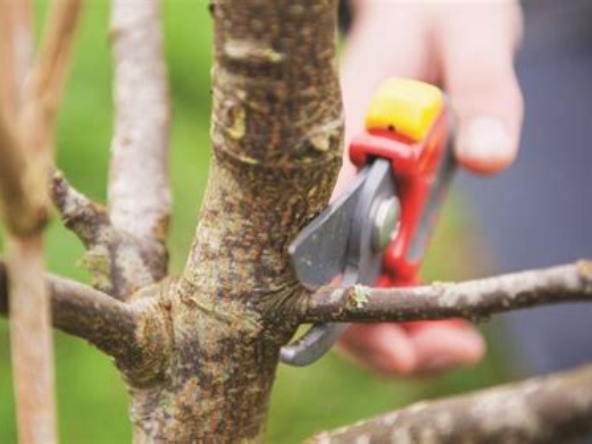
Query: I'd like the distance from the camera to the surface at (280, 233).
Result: About 0.365 metres.
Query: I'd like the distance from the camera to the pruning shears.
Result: About 0.418 metres.
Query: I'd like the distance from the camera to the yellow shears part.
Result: About 0.430 metres.
